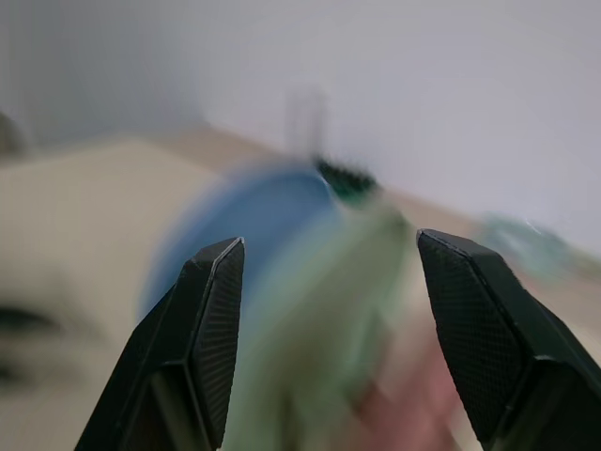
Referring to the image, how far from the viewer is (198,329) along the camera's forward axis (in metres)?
0.062

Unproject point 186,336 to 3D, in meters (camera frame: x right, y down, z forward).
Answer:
(-0.018, 0.018, 0.061)

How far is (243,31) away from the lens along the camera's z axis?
30.91 inches

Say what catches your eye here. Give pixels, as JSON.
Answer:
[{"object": "blurred blue plate", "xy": [249, 226]}]

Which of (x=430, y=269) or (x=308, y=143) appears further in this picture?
(x=308, y=143)

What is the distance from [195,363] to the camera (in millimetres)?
60

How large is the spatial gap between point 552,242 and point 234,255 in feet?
1.991

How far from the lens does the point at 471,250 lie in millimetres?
79

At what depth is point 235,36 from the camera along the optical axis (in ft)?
2.616

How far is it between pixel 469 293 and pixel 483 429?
0.083 ft

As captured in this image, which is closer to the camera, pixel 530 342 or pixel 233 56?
pixel 530 342

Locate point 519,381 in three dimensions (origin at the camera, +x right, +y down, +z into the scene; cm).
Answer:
(3.7, 2.6, 6.0)

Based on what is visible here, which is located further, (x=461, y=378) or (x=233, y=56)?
(x=233, y=56)

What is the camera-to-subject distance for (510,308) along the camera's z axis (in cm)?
6.4

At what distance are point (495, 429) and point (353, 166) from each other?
2.334 feet

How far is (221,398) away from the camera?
73 mm

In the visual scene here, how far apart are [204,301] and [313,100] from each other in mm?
744

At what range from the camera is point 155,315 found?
67 mm
